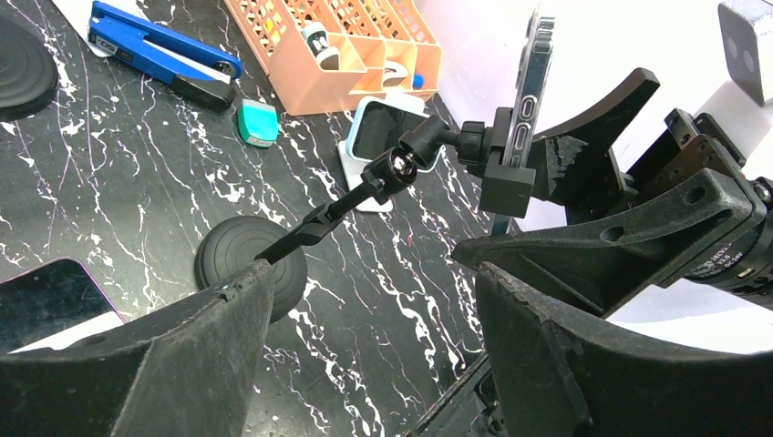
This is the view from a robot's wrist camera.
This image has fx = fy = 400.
Input: Could you estimate how far the blue stapler is from the gripper's fingertips in each direction? Please give signed x, y, z in cm, where the axes are x right, y down, z forward.
Output: (-22.2, -19.5, 26.9)
Input: Relative to the point where the closed fingertips meet, find the position of the phone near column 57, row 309 along the camera axes x right, y down, z forward. Give the answer in cm.
Output: (-23.4, 4.7, 13.7)
